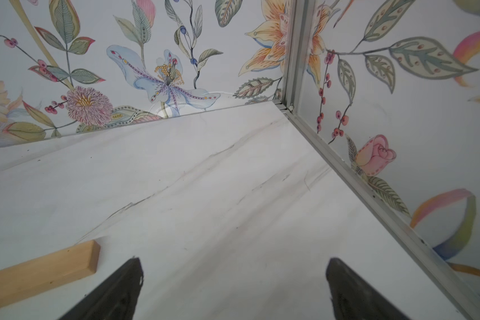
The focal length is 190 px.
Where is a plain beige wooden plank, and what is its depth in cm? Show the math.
Pixel: (60, 267)
Endpoints: (32, 259), (43, 291)
Span in pixels = √((43 - 32)² + (291 - 259)²) = 34 px
True span ≈ 3.2 cm
Depth = focal length · true span / span in pixels = 190 · 3.2 / 34 = 17.9 cm
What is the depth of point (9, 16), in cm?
31.5
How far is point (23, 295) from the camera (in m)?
0.174
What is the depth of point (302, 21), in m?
0.389
